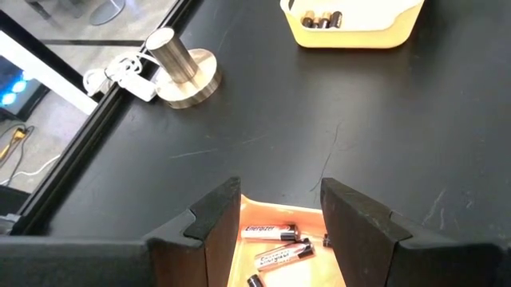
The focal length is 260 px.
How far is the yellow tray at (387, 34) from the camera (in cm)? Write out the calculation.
Actual size: about 15.7 cm
Opposite edges: (289, 24), (413, 24)
Size in pixels = 413 - 289 = 124 px
Distance = focal length * actual size / size in pixels = 260 * 15.7 / 124 = 32.9 cm
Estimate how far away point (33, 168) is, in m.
2.002
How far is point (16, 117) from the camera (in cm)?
245.0
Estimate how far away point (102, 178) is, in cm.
36.4
